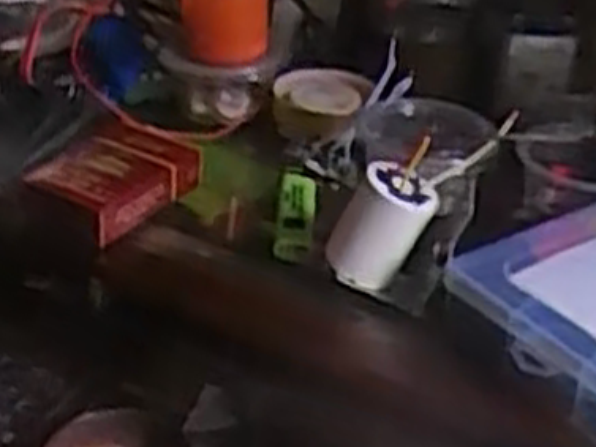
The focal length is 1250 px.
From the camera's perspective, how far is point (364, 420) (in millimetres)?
738

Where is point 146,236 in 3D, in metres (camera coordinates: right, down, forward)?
(-0.081, 0.007, 0.673)

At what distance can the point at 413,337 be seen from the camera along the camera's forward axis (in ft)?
2.006

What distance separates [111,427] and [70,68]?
254 mm

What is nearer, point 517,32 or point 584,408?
point 584,408

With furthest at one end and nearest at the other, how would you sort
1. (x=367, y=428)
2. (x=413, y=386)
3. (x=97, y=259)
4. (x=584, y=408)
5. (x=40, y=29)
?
(x=40, y=29) → (x=367, y=428) → (x=97, y=259) → (x=413, y=386) → (x=584, y=408)

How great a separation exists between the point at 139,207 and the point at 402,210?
0.155 m

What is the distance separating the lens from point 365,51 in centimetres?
81.3

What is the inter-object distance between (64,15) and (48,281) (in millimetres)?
177

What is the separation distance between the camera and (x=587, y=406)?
536 millimetres

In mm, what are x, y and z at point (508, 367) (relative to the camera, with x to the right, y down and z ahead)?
(95, 65, 564)

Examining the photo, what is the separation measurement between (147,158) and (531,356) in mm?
258

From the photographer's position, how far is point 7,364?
738 millimetres

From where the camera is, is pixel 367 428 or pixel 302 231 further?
pixel 367 428

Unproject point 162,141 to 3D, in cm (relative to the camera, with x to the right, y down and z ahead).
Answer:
(-7.8, -4.7, 71.6)

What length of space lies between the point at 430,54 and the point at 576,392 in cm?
30.9

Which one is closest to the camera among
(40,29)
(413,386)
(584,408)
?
(584,408)

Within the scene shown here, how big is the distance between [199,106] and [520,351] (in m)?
0.315

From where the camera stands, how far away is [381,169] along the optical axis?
2.005 ft

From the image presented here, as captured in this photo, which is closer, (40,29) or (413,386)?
(413,386)

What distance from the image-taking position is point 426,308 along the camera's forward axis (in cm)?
59.7

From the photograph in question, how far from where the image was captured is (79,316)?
78.1cm

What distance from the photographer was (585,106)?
2.439 feet
